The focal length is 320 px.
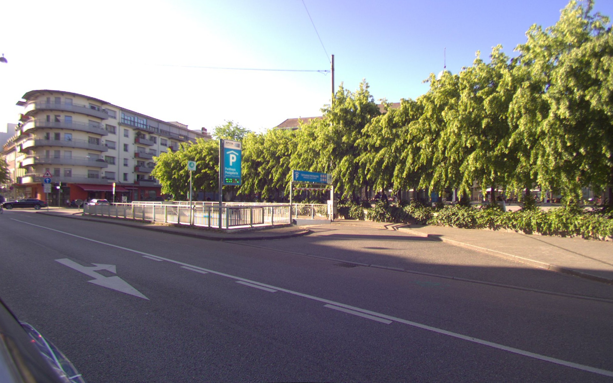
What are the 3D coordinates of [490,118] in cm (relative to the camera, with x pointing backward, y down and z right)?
(-1284, -283, 760)

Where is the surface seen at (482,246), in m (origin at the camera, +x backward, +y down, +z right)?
(-9.50, 1.63, 5.40)

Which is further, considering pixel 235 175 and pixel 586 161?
pixel 235 175

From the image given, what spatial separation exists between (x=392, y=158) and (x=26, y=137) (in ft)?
222

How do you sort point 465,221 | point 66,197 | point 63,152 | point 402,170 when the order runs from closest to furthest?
1. point 465,221
2. point 402,170
3. point 63,152
4. point 66,197

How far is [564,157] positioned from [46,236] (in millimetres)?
19166

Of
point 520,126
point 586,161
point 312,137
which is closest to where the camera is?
point 586,161

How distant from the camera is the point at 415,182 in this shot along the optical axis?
16.2 metres

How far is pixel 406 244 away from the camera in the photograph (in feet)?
35.3

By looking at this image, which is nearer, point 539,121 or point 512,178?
point 539,121

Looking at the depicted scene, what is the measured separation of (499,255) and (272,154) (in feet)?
68.3

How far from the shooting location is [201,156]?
33374mm

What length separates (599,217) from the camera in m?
10.7

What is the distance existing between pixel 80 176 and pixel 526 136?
6143 cm

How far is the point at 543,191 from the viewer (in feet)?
37.2

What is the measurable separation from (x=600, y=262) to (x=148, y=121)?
74.3m

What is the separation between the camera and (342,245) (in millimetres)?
10706

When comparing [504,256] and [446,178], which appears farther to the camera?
[446,178]

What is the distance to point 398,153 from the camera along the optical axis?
16704 millimetres

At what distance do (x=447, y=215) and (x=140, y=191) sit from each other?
64.9 meters

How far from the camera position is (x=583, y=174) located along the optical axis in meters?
10.4

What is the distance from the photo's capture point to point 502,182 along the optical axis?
15322 mm

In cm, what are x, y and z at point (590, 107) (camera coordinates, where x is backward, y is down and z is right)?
(-1046, -264, 947)
